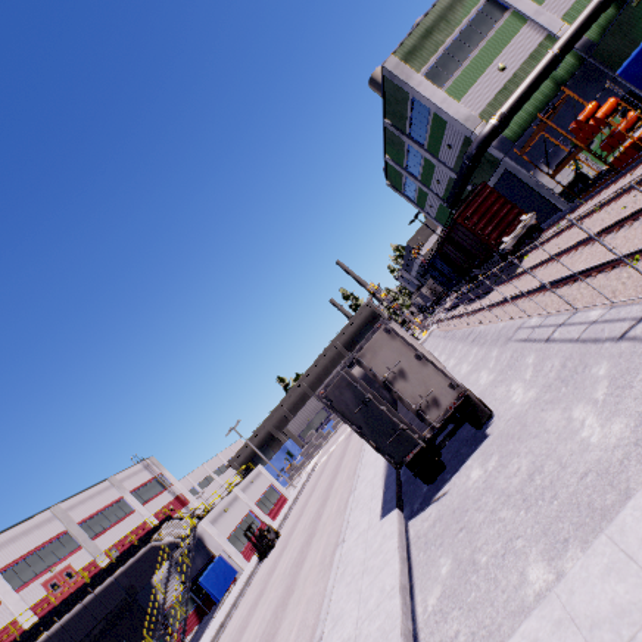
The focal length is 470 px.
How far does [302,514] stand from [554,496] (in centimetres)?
2798

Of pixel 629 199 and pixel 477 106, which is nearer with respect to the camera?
pixel 629 199

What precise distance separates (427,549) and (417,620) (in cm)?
197

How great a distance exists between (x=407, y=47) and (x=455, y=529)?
30176 millimetres

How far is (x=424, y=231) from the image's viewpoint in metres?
77.0

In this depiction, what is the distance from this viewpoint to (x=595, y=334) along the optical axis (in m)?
9.96

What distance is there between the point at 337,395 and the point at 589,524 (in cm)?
686

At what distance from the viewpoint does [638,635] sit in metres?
3.98

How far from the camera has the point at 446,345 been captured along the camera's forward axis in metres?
33.0

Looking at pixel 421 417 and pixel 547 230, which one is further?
pixel 547 230

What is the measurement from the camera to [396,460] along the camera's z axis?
40.3 ft

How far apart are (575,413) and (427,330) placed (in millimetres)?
47960

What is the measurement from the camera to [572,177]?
1084 inches

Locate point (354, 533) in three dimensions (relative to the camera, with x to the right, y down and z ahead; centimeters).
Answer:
(105, 647, 1496)

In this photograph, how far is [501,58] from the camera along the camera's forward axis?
29.0m

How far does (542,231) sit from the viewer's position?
2780 centimetres

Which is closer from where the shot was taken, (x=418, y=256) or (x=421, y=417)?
(x=421, y=417)

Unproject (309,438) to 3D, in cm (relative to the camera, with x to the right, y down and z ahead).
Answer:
(-166, 1885, 7884)

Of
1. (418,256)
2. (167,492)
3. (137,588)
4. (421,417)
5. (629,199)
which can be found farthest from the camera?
(418,256)

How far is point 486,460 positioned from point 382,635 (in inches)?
181

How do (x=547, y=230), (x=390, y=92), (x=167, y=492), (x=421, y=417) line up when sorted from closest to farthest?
(x=421, y=417) → (x=547, y=230) → (x=390, y=92) → (x=167, y=492)

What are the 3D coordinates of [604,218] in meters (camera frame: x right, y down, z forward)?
(10.41, -3.80, 16.88)

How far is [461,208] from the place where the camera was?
95.5ft
